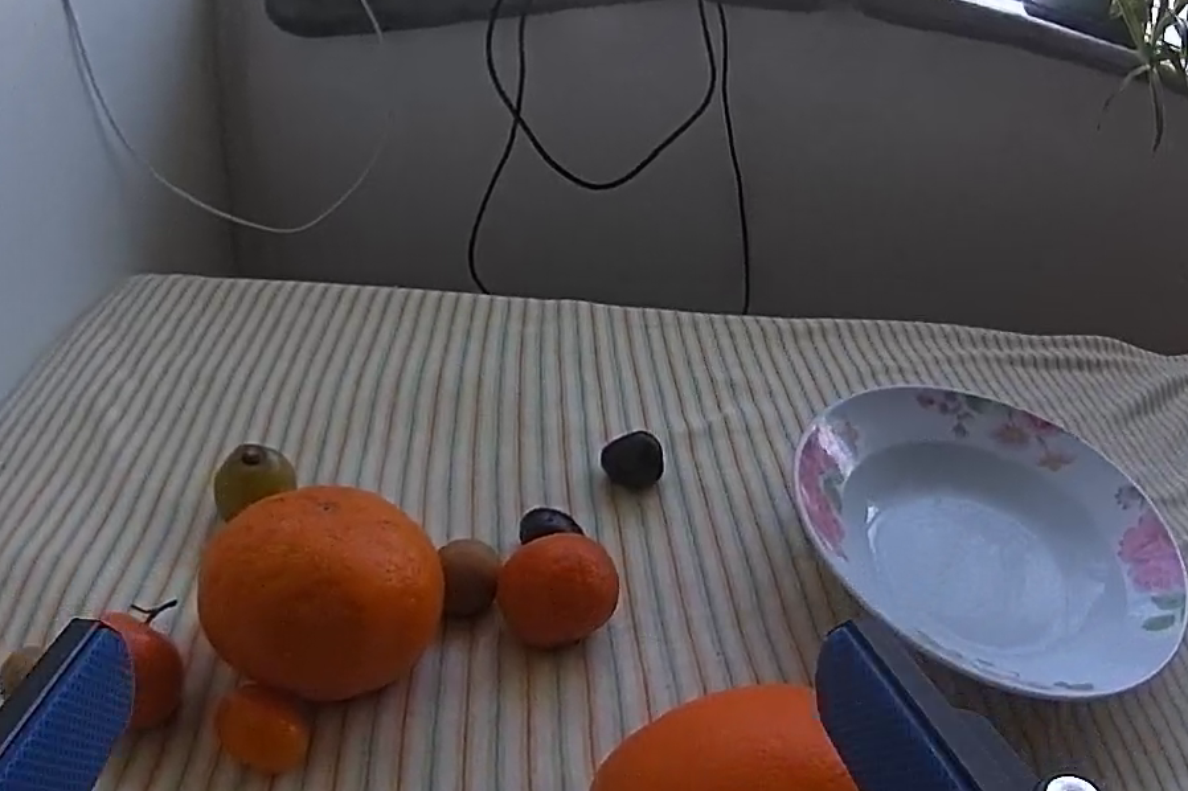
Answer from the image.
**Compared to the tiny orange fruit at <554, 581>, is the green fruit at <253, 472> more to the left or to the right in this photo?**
left

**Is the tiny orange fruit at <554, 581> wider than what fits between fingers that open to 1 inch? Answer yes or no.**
Yes

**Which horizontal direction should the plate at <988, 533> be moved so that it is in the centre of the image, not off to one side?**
left

